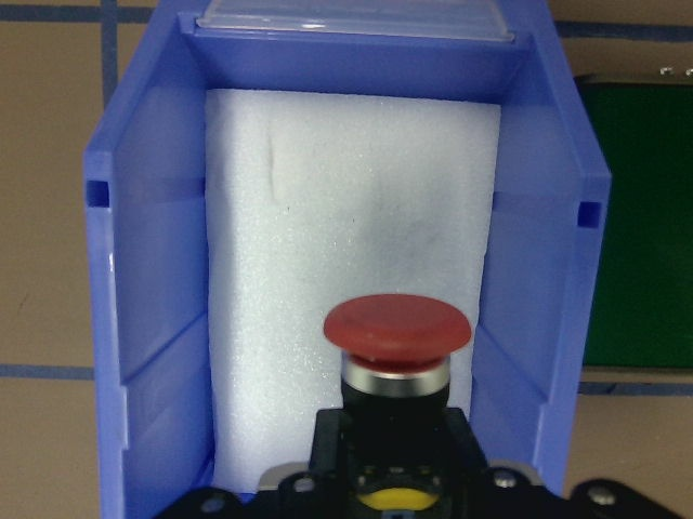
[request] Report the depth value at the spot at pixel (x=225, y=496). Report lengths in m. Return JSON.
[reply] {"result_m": 0.107}
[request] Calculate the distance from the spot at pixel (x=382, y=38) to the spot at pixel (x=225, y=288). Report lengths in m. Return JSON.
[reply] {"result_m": 0.161}
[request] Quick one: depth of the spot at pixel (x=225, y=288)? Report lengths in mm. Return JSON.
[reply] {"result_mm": 295}
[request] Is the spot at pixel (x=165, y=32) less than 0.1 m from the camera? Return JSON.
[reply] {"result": false}
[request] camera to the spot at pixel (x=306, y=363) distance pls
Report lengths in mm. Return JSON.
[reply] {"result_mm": 300}
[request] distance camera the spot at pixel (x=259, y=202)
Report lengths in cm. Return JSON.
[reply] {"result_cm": 28.7}
